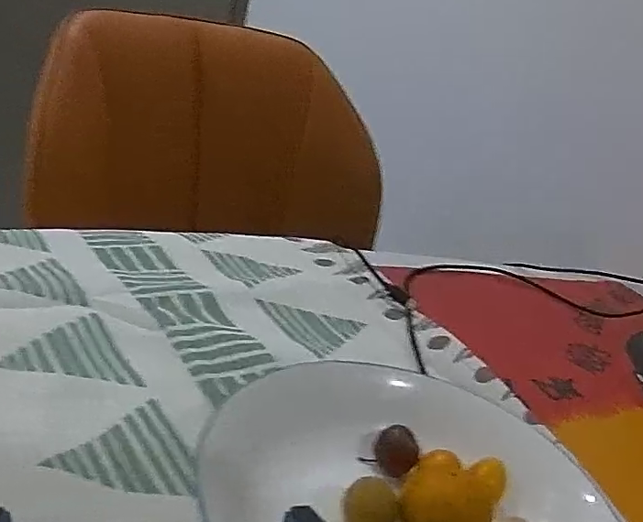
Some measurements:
(1) Judge whether the spot at pixel x=195, y=244 lies more than 24 cm away from the camera.
Solution: Yes
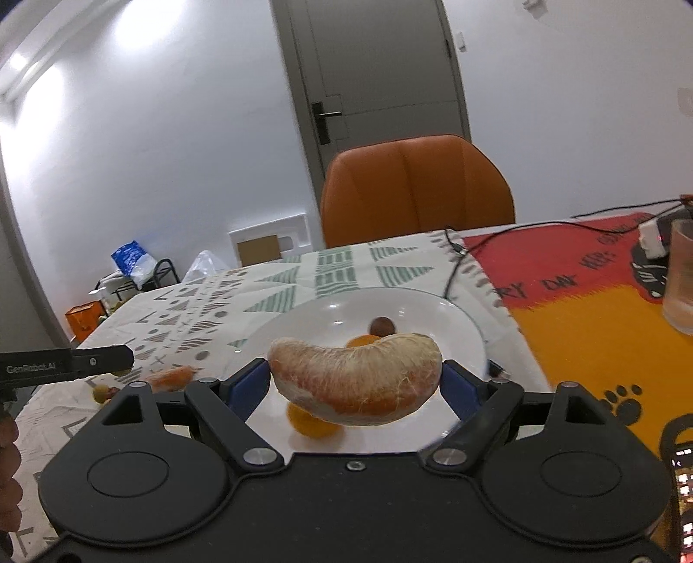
(2) Judge whether the spot at pixel x=164, y=158 lies more than 340 cm away from the camera.
Solution: No
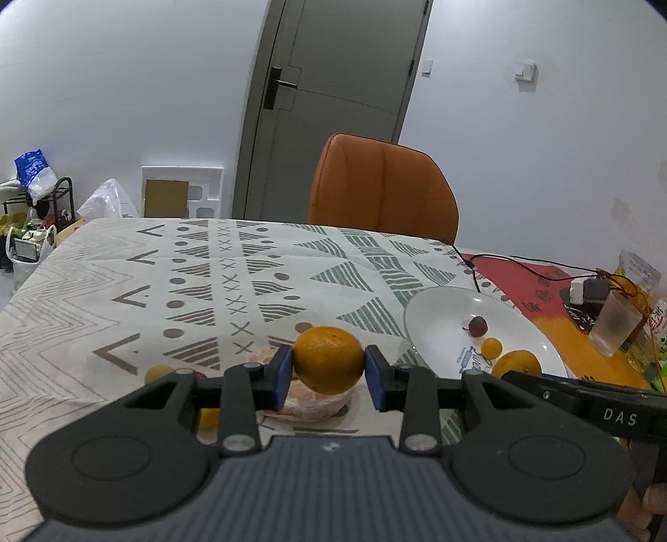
(3) Judge whether the spot at pixel x=299, y=190 lies more than 400 cm away from the camera.
Solution: No
